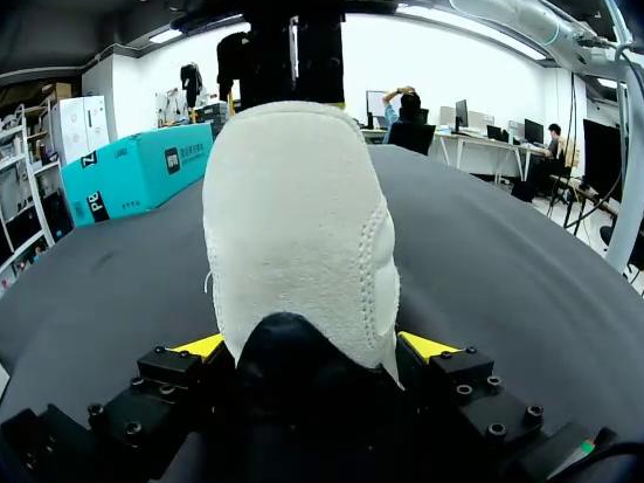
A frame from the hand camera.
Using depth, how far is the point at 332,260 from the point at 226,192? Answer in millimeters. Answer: 36 millimeters
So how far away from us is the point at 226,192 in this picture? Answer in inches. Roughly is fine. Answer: It's about 3 inches away.
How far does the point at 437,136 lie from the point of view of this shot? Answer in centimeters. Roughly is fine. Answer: That's 256 centimeters.
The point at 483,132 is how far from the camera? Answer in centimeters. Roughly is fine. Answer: The depth is 275 centimeters.
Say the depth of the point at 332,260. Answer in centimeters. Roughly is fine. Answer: Approximately 7 centimeters.
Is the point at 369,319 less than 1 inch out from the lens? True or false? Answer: False
